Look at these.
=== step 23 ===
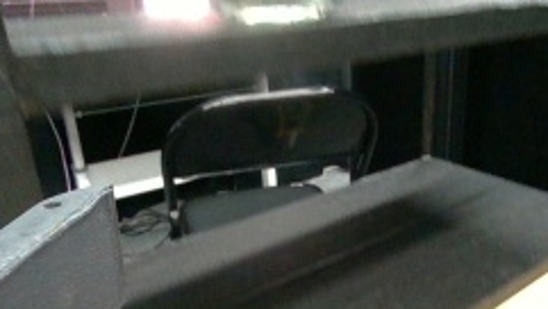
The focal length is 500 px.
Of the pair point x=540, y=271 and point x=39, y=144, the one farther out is point x=39, y=144.
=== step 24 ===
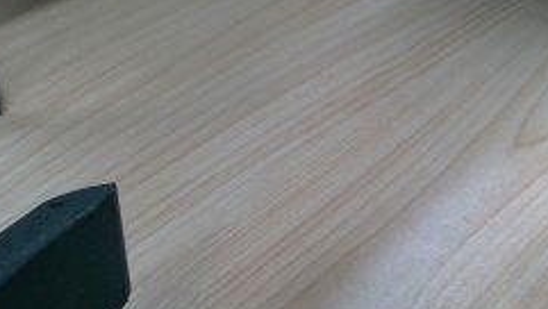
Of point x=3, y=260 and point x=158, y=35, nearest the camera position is point x=3, y=260.
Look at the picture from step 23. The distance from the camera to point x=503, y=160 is 5 feet.
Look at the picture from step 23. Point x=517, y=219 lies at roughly 1 foot from the camera.
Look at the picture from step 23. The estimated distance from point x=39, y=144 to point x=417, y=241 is 5 feet.
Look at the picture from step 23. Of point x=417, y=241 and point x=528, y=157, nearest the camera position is point x=417, y=241.
